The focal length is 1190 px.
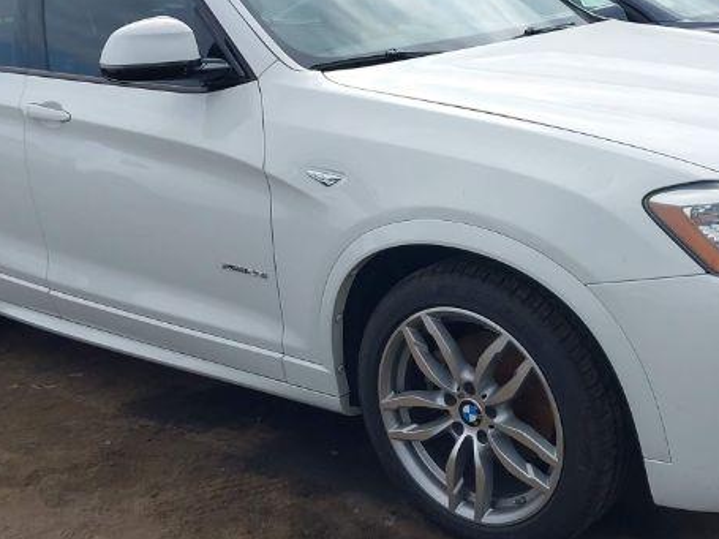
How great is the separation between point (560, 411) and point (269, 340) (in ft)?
3.38

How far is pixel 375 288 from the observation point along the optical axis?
3399 mm

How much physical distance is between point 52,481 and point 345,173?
1553 mm

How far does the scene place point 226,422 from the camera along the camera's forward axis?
4314 mm

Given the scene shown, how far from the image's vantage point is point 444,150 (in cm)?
300

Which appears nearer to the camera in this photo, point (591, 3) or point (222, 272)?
point (222, 272)

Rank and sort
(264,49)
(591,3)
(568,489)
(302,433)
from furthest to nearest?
(591,3) → (302,433) → (264,49) → (568,489)

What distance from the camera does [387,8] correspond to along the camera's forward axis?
12.5 ft

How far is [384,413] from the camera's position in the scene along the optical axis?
3.36 m

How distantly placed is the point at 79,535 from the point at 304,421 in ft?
3.16

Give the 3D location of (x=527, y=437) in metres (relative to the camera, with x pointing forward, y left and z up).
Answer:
(3.03, -0.43, -0.43)

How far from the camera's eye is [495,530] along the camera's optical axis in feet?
10.4

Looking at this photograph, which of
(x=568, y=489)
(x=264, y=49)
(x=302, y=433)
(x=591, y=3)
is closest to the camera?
(x=568, y=489)

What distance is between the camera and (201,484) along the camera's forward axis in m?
3.85

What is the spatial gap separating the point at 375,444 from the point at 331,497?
0.33 m

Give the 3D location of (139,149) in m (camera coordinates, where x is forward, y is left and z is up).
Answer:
(3.76, 0.69, 0.38)

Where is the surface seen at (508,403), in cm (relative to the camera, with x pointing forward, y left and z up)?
(309, -39, -35)

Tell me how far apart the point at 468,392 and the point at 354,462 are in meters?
0.87

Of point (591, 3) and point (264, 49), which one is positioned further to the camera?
point (591, 3)

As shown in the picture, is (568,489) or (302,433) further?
(302,433)

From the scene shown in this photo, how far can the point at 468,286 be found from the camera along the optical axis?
9.82 feet

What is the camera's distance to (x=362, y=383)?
132 inches

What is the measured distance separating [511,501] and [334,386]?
632mm
